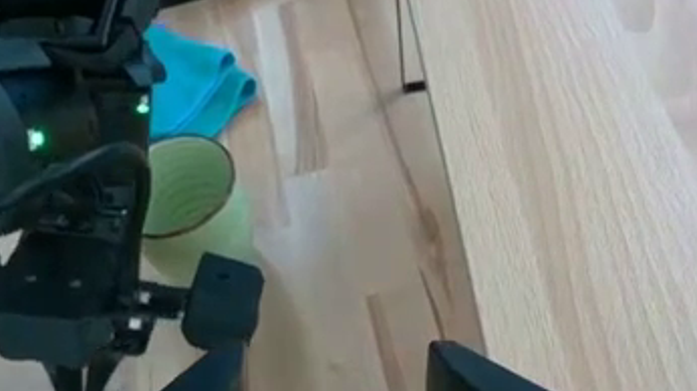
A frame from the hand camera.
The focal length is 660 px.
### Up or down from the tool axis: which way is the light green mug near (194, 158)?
down

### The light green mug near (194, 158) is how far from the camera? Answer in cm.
45.9 centimetres

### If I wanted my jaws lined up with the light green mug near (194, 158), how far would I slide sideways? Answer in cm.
left 7.9 centimetres

